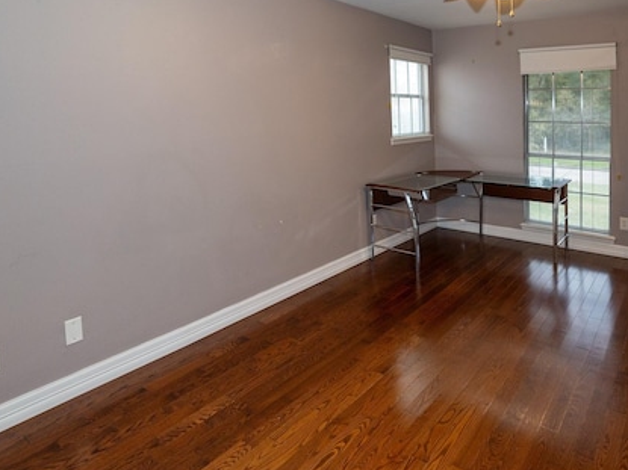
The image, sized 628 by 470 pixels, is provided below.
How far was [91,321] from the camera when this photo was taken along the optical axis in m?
2.82

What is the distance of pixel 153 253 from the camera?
3037 mm

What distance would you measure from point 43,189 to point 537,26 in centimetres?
450

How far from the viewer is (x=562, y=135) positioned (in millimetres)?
4895

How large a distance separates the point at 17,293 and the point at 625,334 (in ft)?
11.1

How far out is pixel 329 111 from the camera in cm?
417

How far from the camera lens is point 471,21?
4.94m

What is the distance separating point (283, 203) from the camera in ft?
12.7

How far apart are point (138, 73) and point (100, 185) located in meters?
0.64

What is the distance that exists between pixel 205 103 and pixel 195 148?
29 centimetres

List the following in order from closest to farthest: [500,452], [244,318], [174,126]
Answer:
1. [500,452]
2. [174,126]
3. [244,318]

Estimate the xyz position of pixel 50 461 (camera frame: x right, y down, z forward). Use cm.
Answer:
(-110, 94, 234)

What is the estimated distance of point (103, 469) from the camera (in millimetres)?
2275

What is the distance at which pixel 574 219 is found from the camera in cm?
504

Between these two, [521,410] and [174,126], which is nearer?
[521,410]

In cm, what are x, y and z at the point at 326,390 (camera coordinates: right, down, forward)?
(7, 79, 274)

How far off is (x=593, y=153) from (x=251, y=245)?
11.2 ft

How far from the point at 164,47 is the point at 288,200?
144cm

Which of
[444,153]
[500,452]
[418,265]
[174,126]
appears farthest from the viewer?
[444,153]

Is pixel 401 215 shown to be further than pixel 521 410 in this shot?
Yes

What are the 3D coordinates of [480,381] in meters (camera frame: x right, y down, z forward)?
(0.88, 0.76, 2.74)

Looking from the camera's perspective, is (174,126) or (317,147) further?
(317,147)

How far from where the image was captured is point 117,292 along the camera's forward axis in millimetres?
2910
